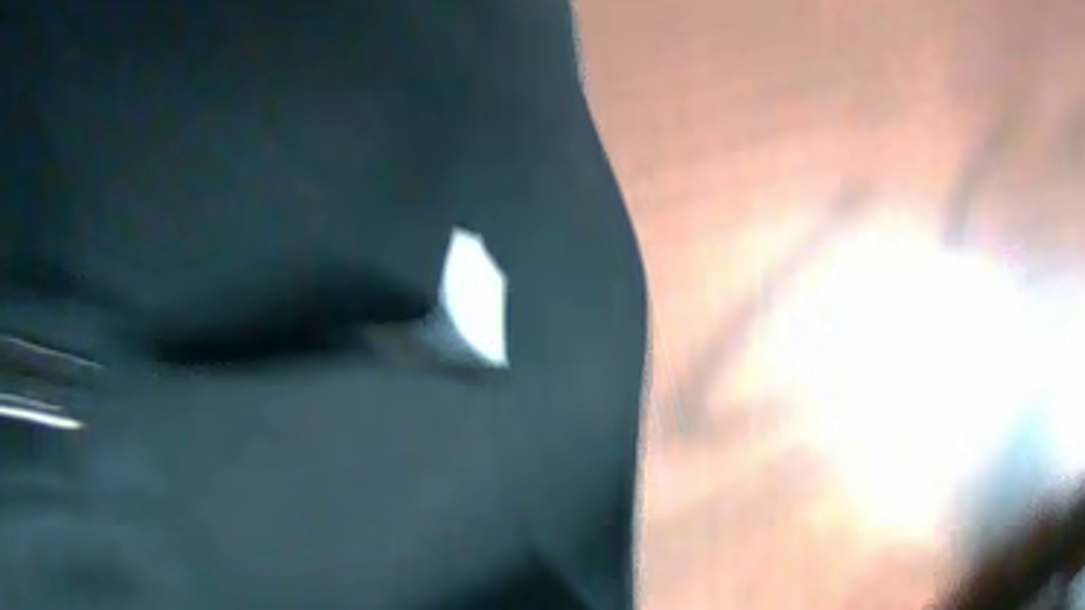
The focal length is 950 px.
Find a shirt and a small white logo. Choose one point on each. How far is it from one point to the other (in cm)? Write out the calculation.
Shirt: at (158, 310), depth: about 17.0 cm
Small white logo: at (471, 296), depth: about 21.2 cm
Difference in the image plane: about 4.9 cm
Depth difference = 21.2 - 17.0 = 4.2 cm
Distance = sqrt(difference in the image plane^2 + depth difference^2) = sqrt(4.9^2 + 4.2^2) = 6.5 cm
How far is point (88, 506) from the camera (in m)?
0.170
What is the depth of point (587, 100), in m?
0.224
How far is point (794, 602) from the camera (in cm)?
32.6
